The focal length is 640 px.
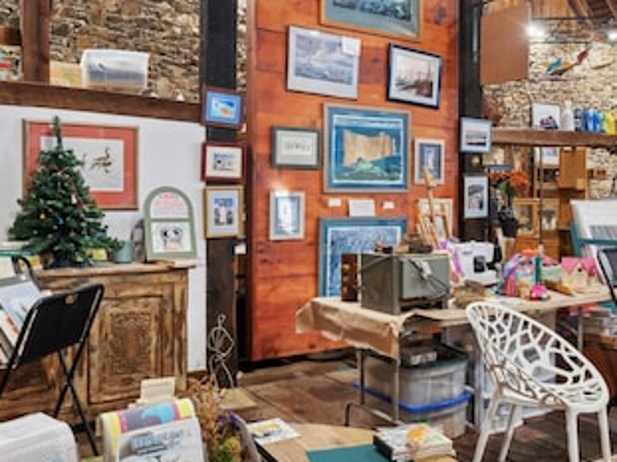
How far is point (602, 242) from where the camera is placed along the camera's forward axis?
18.2ft

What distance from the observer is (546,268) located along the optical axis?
3964 millimetres

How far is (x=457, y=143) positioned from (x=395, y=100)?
0.81 metres

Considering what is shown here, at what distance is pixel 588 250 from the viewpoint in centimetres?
538

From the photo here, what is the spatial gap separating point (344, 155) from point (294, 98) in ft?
2.10

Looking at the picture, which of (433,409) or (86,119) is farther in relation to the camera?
(86,119)

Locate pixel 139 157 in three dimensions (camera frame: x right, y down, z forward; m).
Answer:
(-1.11, -0.49, 4.28)

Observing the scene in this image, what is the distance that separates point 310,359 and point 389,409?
191 centimetres

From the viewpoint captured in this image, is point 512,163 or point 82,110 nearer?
point 82,110

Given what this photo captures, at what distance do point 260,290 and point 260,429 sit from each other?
2788mm

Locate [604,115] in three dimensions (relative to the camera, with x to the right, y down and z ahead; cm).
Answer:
(334, -130, 698)

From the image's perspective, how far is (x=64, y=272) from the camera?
3550 millimetres

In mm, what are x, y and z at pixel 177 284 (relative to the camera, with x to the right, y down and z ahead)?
(-775, 317, 3887)

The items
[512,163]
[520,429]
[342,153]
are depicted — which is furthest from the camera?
[512,163]

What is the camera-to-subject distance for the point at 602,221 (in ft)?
19.2

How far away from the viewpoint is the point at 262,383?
4.66 meters

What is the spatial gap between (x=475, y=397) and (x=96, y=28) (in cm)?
726

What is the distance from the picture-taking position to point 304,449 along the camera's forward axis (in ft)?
6.94

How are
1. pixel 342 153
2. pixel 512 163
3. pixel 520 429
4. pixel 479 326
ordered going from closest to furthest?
1. pixel 479 326
2. pixel 520 429
3. pixel 342 153
4. pixel 512 163

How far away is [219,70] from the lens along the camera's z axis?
4.45m

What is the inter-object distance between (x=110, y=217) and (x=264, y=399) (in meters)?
1.56

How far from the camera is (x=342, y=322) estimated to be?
3394 millimetres

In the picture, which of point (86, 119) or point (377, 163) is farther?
point (377, 163)
